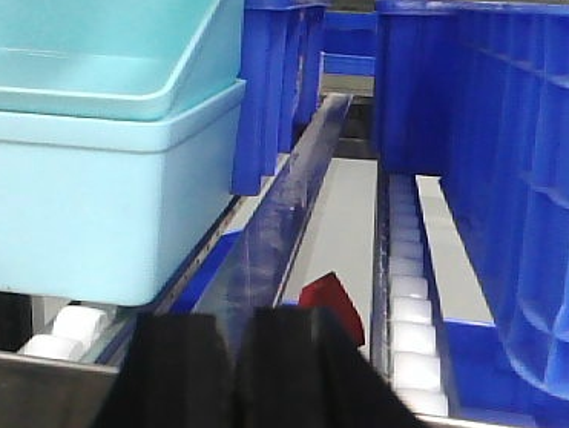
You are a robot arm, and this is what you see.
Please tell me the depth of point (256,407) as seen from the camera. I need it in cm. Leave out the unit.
9.3
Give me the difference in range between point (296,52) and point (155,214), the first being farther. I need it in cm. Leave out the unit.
31.6
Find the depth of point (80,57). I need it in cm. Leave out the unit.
58.2
